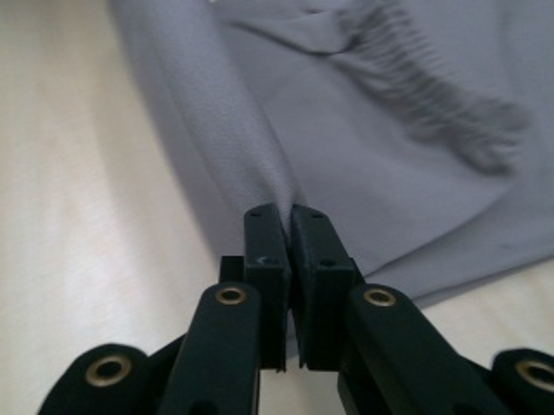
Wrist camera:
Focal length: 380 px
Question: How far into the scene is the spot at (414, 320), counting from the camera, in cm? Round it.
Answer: Close to 6 centimetres.

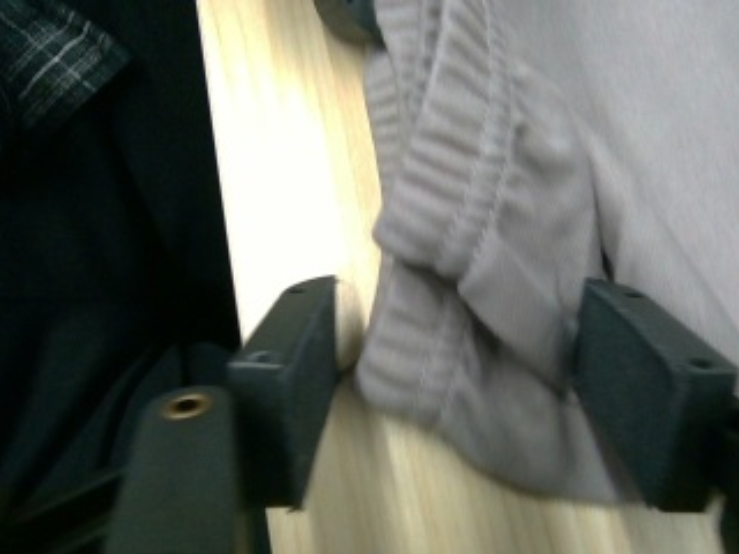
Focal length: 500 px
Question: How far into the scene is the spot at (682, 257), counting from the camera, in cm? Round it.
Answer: Close to 9 centimetres.

